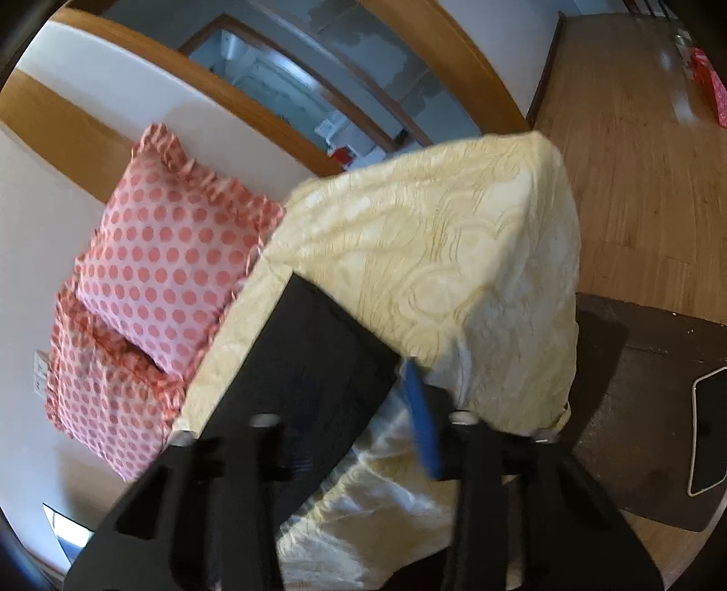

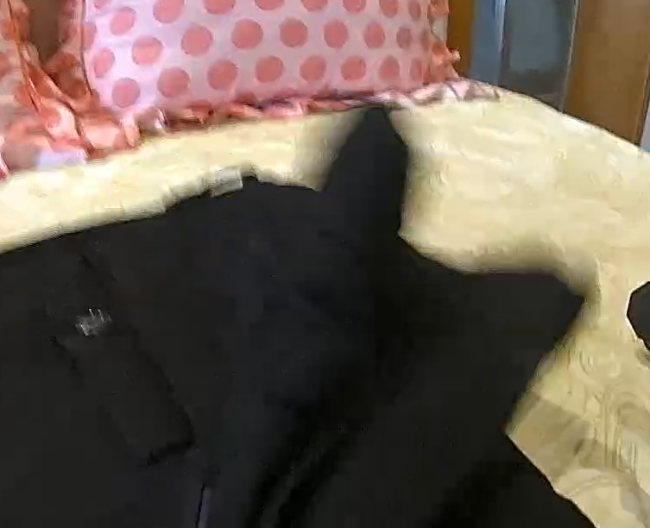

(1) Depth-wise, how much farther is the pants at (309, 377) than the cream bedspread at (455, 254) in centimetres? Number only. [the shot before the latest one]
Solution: 2.9
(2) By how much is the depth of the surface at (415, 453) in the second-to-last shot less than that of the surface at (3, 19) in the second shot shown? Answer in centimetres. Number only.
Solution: 25.0
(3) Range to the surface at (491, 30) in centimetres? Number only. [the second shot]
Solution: 143.1
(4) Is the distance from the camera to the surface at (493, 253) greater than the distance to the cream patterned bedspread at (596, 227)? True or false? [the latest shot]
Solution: false
